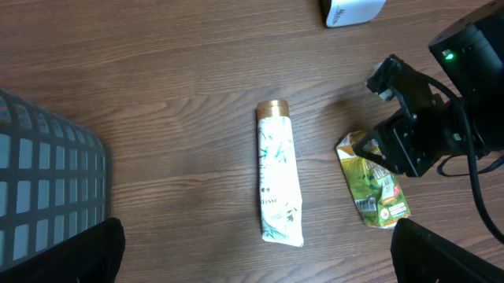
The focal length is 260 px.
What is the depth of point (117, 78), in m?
0.414
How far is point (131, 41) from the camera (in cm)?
42.3
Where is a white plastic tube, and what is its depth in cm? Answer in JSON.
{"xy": [279, 181], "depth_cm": 35.6}
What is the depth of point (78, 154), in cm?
29.2
